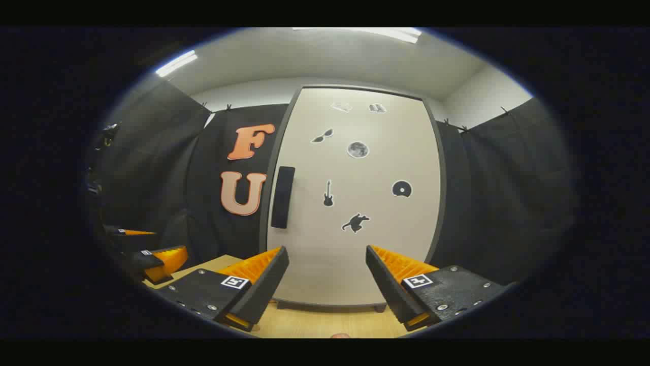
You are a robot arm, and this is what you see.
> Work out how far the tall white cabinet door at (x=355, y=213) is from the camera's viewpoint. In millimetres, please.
307
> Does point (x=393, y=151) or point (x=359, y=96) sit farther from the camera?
point (x=359, y=96)
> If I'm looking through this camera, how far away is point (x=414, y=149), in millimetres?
322
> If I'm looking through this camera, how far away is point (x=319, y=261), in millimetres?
296
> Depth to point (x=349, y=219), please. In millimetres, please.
306
